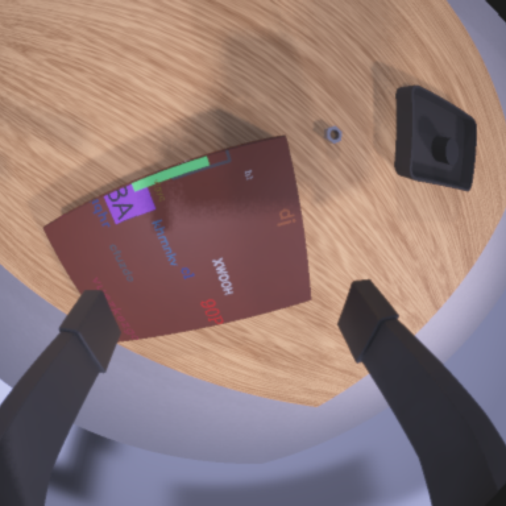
fingertips → the nut located at (336,135) = 158 millimeters
EE-frame vertical error the cap located at (444,149) = 87 millimeters up
the tray located at (426,135) distance from fingertips = 249 millimeters
the book located at (193,241) left or right of hand = left
finger-to-surface at (395,179) gap = 203 millimeters
the cap located at (444,149) lateral offset relative to the gripper = 211 millimeters to the right
in-plane offset from the gripper axis to the surface at (428,310) = 339 millimeters to the right, then 149 millimeters down
distance, fingertips to the surface at (53,74) = 233 millimeters
